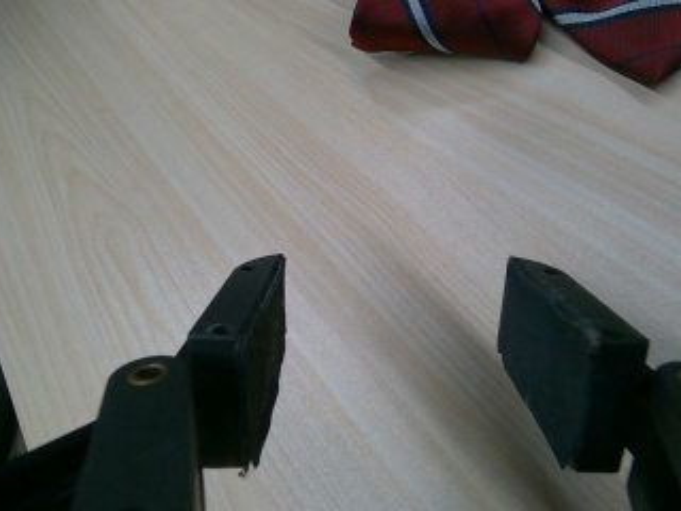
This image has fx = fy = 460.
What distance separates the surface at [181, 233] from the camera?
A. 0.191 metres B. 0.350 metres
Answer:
A.
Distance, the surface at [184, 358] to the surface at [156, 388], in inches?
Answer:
0.3 inches
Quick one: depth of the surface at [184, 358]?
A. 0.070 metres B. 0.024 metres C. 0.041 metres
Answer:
A.
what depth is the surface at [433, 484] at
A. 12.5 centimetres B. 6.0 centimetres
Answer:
A.
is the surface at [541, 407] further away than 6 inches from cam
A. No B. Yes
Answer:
A.
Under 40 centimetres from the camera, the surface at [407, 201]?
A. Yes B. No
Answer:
A.
